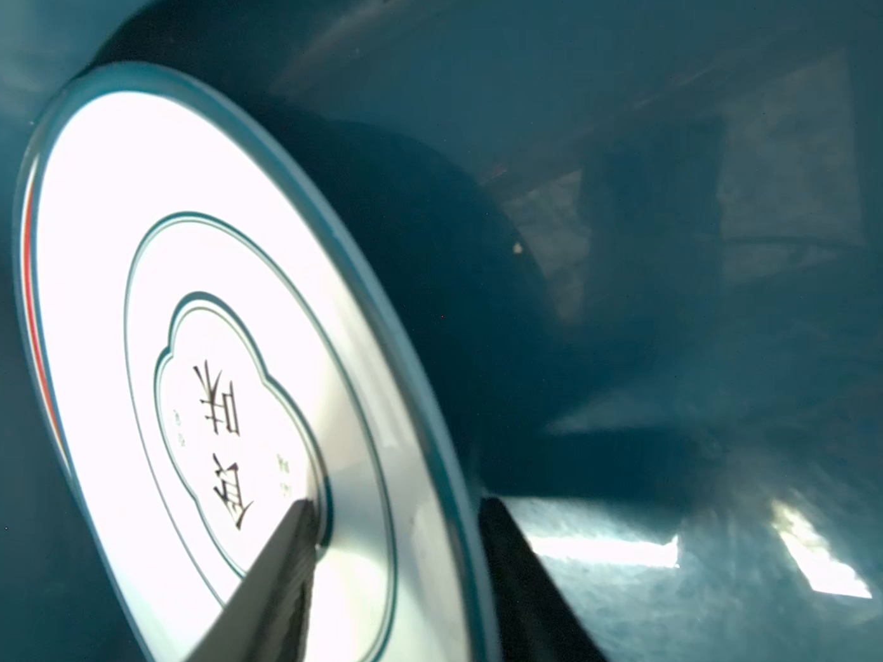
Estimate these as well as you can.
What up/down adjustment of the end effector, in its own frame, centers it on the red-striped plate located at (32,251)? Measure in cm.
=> up 2.3 centimeters
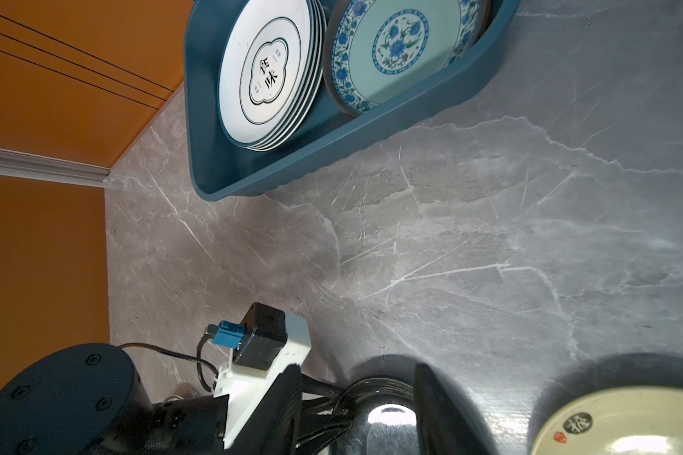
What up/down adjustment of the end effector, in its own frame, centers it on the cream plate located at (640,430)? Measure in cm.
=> down 8.1 centimeters
